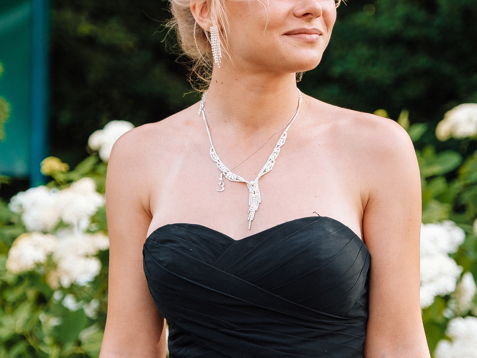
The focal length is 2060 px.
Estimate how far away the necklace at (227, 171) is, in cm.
266.0
